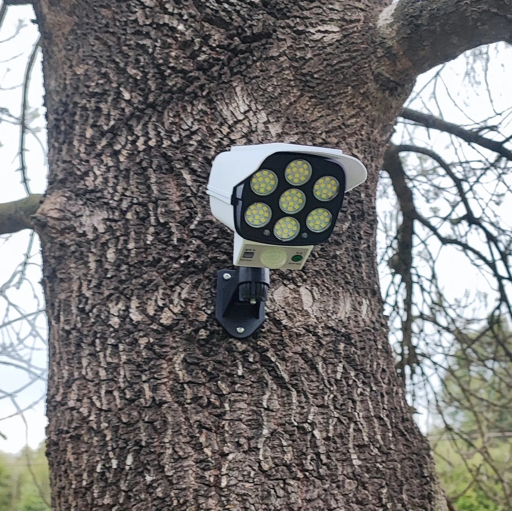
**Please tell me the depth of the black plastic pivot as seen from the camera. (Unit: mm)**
About 810mm

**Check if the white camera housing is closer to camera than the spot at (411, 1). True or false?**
True

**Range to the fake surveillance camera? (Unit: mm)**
About 745mm

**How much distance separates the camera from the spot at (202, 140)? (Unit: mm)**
About 911mm

